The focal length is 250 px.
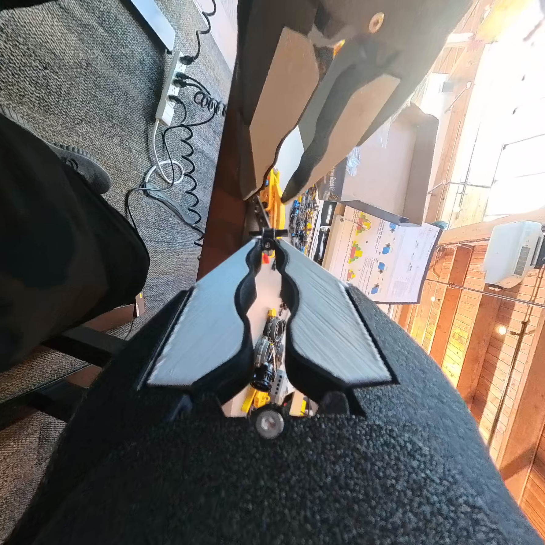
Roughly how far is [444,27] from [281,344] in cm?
41.5

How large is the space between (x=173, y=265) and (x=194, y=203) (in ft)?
1.09

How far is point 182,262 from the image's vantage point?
129.1 centimetres

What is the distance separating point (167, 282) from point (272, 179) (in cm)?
114.0

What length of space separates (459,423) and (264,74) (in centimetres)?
13.5

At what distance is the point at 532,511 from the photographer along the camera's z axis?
2868 millimetres

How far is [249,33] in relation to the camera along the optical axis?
3.55 inches

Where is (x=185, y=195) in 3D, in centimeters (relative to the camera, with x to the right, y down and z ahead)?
(-42.2, -37.8, 117.9)

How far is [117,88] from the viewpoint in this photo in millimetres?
751

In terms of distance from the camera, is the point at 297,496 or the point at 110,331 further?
the point at 110,331

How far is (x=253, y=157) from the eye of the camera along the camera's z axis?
5.44 inches

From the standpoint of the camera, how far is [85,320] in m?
0.24

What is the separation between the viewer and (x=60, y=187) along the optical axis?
6.61 inches

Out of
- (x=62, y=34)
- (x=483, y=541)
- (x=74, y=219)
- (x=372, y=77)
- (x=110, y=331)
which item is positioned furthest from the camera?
(x=110, y=331)

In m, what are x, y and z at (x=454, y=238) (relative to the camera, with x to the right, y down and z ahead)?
(3.552, -0.688, 4.804)

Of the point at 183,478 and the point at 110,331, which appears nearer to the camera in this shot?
the point at 183,478

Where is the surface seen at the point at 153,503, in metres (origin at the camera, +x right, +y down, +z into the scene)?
(-0.020, 0.038, 0.042)

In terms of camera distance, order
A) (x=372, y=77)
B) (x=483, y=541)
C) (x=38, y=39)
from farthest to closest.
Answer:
(x=38, y=39)
(x=372, y=77)
(x=483, y=541)

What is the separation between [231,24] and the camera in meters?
1.22

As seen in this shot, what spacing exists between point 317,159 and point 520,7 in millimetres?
7936

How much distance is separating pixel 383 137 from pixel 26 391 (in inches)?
43.65

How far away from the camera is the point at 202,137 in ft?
3.93
